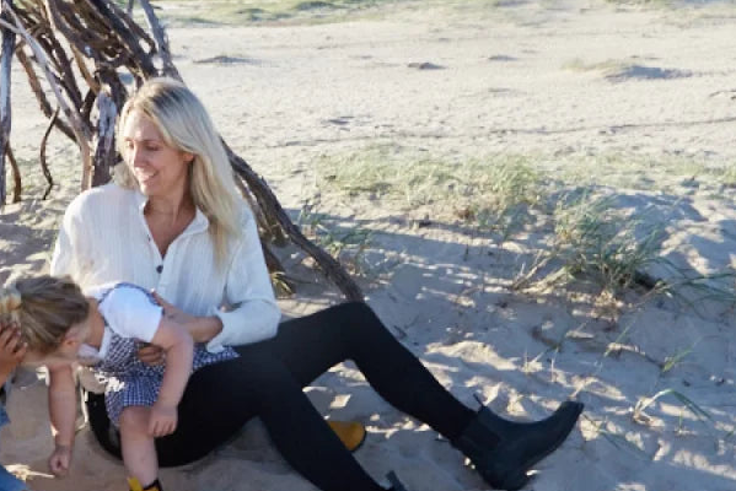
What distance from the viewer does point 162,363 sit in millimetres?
2518

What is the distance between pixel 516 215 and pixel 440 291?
1.99 feet

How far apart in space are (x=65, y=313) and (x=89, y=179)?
0.89 metres

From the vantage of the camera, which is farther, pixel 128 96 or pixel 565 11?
pixel 565 11

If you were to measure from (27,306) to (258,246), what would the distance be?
68cm

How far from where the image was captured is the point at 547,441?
9.11ft

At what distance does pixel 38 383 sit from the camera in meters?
3.11

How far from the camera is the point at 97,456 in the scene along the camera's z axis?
9.17 feet

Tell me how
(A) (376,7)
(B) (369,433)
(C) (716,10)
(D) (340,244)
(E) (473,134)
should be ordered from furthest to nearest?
(A) (376,7)
(C) (716,10)
(E) (473,134)
(D) (340,244)
(B) (369,433)

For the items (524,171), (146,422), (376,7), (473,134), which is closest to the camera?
(146,422)

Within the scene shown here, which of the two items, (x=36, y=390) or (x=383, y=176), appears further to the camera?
(x=383, y=176)

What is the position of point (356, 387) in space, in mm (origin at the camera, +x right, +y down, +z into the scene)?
(-35, 429, 3236)

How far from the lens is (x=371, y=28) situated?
12370 mm

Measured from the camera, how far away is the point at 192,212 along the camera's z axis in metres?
2.73

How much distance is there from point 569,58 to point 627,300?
6.27 meters

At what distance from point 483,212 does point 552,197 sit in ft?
1.10

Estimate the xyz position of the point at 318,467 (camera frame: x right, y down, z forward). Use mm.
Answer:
(-113, 506, 2432)

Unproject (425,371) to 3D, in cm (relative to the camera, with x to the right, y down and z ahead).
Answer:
(14, 32, 273)

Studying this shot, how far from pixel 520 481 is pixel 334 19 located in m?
11.2

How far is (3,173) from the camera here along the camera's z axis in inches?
119

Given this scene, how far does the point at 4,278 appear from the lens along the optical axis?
151 inches

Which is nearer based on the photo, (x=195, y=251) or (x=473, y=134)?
(x=195, y=251)

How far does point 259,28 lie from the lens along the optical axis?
12471 mm
